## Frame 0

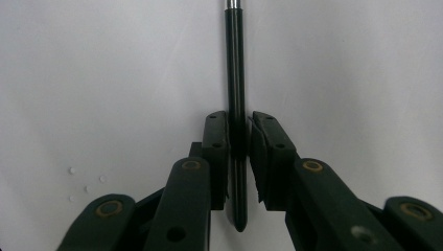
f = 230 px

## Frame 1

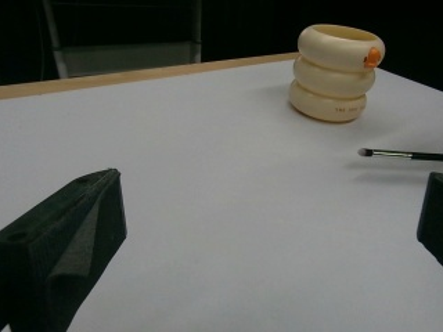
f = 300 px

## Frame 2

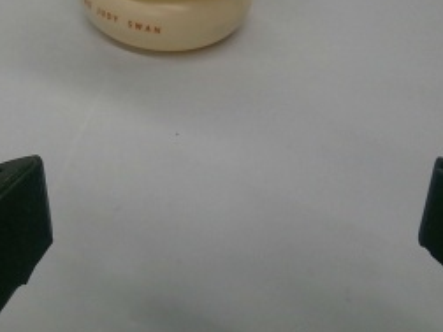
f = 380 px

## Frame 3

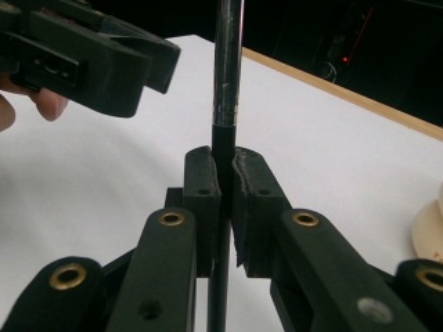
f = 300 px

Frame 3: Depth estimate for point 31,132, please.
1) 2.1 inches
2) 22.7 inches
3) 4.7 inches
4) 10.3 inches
4
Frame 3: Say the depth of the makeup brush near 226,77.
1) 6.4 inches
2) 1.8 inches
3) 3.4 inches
3
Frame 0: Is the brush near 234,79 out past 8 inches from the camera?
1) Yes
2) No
2
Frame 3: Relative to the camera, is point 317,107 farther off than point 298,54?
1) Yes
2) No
2
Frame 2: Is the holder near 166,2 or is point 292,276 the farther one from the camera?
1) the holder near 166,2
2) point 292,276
1
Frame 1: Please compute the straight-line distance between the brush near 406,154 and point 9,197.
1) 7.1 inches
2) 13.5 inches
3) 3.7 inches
2
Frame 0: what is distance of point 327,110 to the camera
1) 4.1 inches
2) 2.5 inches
1
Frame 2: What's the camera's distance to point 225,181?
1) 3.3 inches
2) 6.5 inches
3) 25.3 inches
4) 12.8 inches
2
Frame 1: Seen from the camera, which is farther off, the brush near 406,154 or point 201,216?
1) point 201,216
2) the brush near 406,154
2
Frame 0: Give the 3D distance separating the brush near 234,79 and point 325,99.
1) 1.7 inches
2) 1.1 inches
1
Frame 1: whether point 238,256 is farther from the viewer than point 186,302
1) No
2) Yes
2
